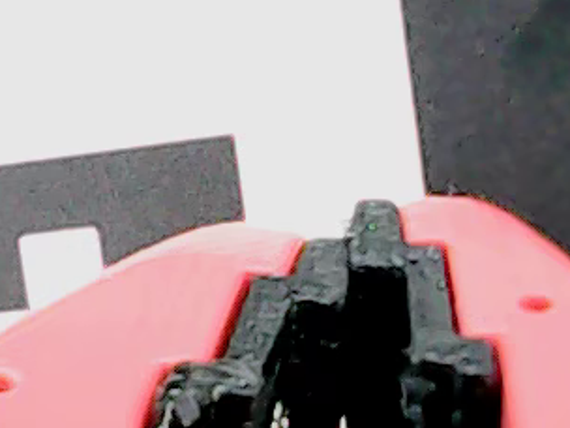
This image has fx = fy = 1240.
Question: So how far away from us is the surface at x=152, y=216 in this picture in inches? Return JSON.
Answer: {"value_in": 3.2}

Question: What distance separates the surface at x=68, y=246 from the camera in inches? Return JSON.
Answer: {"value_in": 3.3}

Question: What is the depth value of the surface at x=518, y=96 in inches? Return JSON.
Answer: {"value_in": 3.1}

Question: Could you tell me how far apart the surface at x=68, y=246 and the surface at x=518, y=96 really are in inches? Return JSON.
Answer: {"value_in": 1.2}

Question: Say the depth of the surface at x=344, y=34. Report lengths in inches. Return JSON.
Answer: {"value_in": 3.2}

